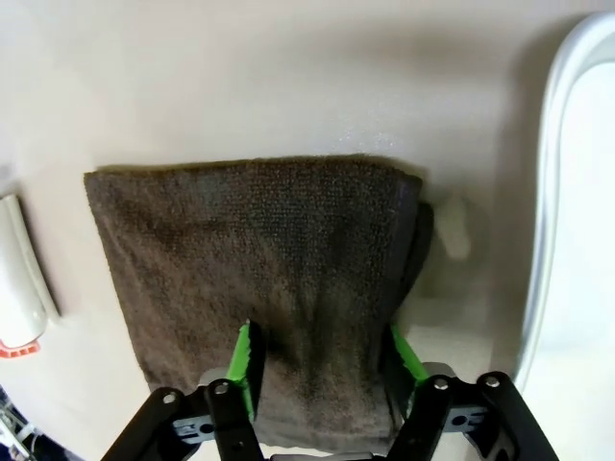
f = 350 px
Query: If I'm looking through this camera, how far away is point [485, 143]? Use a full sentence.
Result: The depth of point [485, 143] is 11.0 centimeters.
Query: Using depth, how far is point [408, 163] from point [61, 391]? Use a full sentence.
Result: Point [408, 163] and point [61, 391] are 42.6 centimeters apart.
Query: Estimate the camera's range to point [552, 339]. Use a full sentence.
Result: Point [552, 339] lies at roughly 12.4 centimeters from the camera.
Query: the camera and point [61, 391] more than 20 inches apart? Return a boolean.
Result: false
